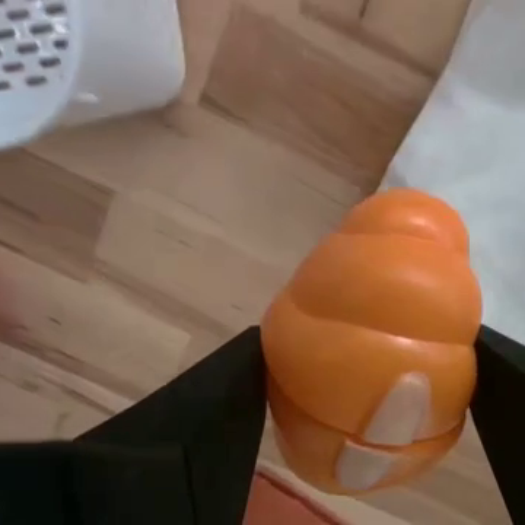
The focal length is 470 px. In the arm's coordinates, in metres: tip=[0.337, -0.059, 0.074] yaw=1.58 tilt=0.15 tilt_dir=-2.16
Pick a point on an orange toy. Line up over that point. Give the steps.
Orange toy: at (371, 321)
Going straight down, the gripper lands at: (372, 343)
Gap right in the picture ≈ 0.000 m
Gap up in the picture ≈ 0.016 m
Picture right, in the arm's axes = (cos(yaw), sin(yaw)) = (cos(1.58), sin(1.58)) = (-0.009, 1.000)
Picture up, in the arm's axes = (-sin(yaw), cos(yaw)) = (-1.000, -0.009)
Move = gap right × picture right + gap up × picture up = 0.000 × (-0.009, 1.000) + 0.016 × (-1.000, -0.009) = (-0.016, 0.000) m
New position = tip + move = (0.337, -0.059) + (-0.016, 0.000) = (0.321, -0.059) m
Length of the move = √((-0.016)² + 0.000²) = 0.016 m
Lined up to begin with (within 0.02 m)? 0.016 < 0.02, so yes
